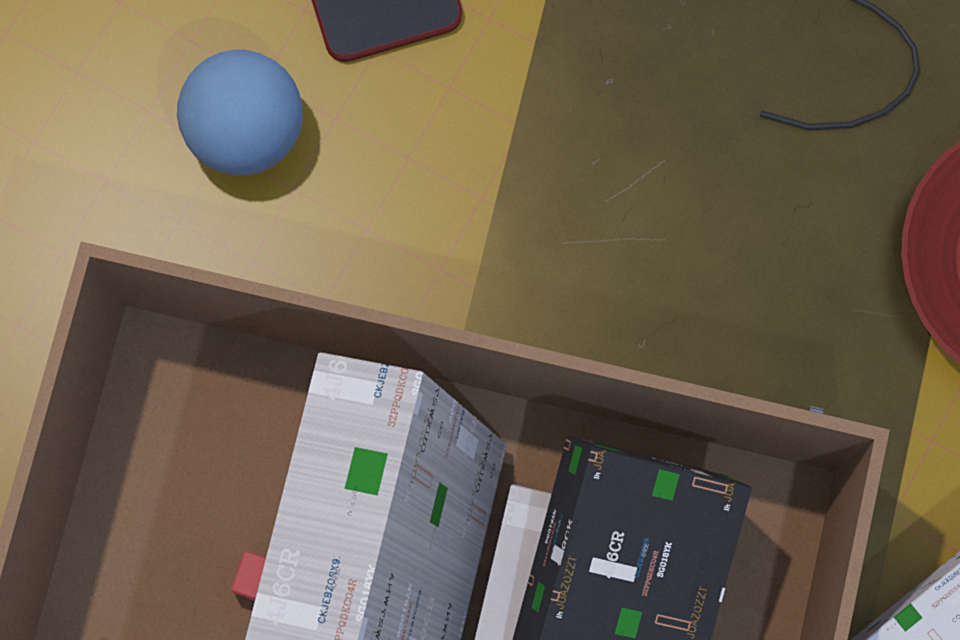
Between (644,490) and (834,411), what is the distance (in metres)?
0.160

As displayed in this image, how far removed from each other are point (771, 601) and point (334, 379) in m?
0.288

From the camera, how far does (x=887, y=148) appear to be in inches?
47.67

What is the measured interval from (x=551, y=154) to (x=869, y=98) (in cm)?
17.8

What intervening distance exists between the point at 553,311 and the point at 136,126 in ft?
0.819

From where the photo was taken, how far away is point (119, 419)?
1.175 metres

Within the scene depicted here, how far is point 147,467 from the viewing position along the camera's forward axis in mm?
1170

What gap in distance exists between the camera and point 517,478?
1170mm

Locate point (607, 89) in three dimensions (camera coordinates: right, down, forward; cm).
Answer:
(7.0, -12.7, 121.6)

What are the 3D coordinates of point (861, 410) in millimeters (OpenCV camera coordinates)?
(204, 48, 1182)

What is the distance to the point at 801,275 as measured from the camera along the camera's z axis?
1.196 meters

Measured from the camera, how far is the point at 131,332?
1.185 meters

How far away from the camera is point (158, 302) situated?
1154 mm

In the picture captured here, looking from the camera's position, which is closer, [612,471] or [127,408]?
[612,471]

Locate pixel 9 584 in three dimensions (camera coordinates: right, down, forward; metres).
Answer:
(-0.226, 0.127, 1.065)

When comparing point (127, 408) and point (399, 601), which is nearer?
point (399, 601)

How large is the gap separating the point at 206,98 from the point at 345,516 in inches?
10.48

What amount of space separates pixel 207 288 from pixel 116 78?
0.623ft

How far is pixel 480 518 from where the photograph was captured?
3.730 ft

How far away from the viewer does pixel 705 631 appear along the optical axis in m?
1.086
